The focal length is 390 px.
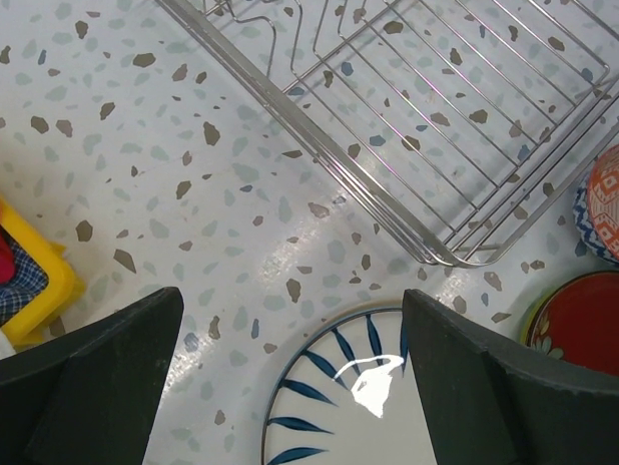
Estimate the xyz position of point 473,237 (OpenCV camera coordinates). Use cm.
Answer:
(15.1, 0.4, 35.8)

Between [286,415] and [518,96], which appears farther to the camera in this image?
[518,96]

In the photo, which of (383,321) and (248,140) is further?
(248,140)

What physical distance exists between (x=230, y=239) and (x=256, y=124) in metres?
0.112

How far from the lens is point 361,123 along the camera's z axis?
1.232 feet

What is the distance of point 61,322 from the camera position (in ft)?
1.056

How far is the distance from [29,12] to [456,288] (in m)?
0.485

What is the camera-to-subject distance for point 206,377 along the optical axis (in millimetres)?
319

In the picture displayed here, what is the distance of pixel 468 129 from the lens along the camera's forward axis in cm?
38.0

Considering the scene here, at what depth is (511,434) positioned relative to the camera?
0.069 metres

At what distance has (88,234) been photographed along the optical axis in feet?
1.112

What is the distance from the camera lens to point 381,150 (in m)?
0.371

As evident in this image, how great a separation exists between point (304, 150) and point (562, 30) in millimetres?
311

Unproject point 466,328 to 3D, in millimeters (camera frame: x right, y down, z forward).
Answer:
(41, 25, 102)

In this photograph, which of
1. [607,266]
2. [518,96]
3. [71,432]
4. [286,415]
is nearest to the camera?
[71,432]

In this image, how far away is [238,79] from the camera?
374mm

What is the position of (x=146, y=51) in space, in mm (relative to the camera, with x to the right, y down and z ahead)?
(-159, -177, 379)

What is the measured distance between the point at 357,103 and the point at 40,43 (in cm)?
31.1

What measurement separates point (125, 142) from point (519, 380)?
1.222 ft

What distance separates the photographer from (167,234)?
343mm

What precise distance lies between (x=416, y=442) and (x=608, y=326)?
190 mm

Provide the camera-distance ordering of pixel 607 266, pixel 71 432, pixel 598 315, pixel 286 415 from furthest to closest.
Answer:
pixel 607 266 > pixel 598 315 > pixel 286 415 > pixel 71 432
